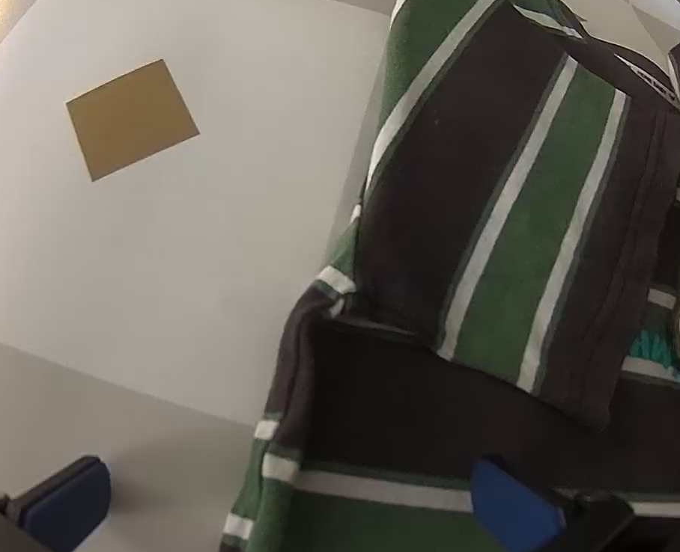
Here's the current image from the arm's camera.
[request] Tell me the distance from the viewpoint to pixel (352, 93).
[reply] 0.217 meters
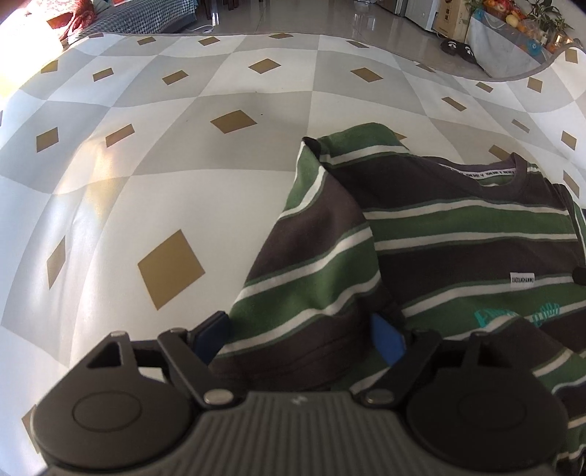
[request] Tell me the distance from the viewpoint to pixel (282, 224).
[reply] 0.176 meters
